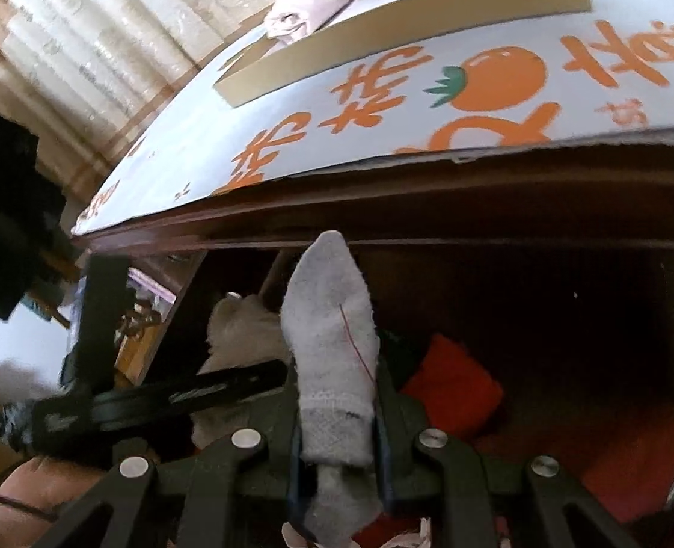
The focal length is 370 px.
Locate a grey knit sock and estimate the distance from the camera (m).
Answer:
(332, 339), 0.095 m

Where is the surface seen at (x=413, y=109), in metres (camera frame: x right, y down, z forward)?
(0.033, -0.072, 0.148)

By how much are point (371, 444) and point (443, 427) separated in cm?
12.1

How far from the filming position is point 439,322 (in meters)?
0.259

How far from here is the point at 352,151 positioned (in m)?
0.150

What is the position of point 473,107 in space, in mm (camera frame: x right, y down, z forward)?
(53, -65, 127)

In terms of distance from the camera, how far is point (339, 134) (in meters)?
0.167

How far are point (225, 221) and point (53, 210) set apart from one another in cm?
123.6

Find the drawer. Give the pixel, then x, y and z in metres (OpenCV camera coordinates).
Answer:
(630, 339), at (0.182, 0.041, 0.174)

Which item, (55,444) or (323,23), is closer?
(55,444)

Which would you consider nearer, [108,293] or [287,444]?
[287,444]

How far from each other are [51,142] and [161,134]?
4.177 feet

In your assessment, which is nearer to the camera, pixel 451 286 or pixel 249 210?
pixel 249 210

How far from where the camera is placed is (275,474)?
0.069 m

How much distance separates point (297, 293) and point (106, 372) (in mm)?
132

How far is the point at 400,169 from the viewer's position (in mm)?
136

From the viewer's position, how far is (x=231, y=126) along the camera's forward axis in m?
0.280

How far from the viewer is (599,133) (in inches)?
3.37

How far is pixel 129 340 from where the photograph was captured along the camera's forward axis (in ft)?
5.093
